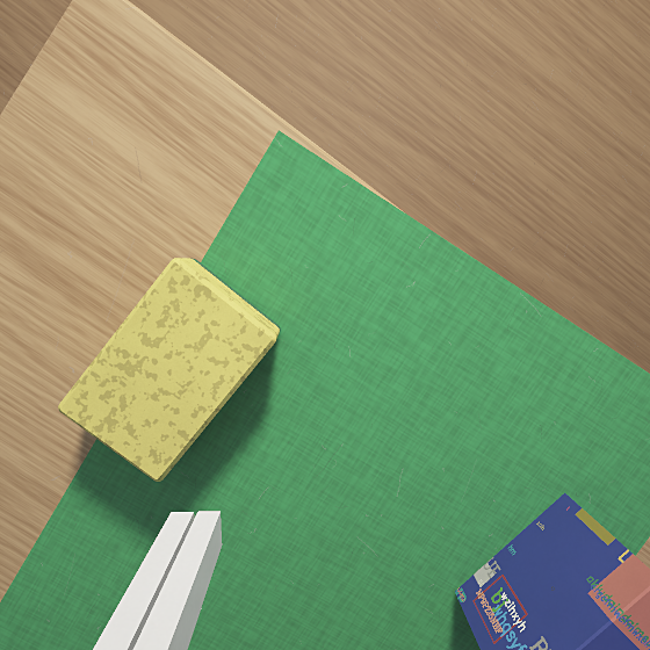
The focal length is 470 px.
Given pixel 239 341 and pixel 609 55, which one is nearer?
pixel 239 341

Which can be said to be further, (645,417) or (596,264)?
(596,264)

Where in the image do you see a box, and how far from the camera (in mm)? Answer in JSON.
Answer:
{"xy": [560, 589], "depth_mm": 214}

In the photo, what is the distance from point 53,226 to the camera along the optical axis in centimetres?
22.8

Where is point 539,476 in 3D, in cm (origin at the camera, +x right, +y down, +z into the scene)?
(11.6, 8.2, 25.3)

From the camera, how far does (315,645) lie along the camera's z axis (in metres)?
0.262

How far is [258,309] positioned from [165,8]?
814mm

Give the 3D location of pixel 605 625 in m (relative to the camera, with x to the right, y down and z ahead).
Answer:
(0.112, 0.120, 0.188)

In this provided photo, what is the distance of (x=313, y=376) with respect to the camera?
9.51 inches

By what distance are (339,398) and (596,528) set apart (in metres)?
0.136

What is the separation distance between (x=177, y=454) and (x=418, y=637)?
0.576 ft

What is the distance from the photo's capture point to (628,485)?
0.839 feet

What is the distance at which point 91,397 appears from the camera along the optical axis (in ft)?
0.676

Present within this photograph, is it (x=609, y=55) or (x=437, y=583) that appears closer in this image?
(x=437, y=583)

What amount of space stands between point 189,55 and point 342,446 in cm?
20.6

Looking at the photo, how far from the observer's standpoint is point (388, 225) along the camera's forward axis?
233 mm

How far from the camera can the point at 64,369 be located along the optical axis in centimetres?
23.7

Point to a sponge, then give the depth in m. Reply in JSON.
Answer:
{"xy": [170, 367], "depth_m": 0.205}

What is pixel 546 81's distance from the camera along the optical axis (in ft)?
2.751
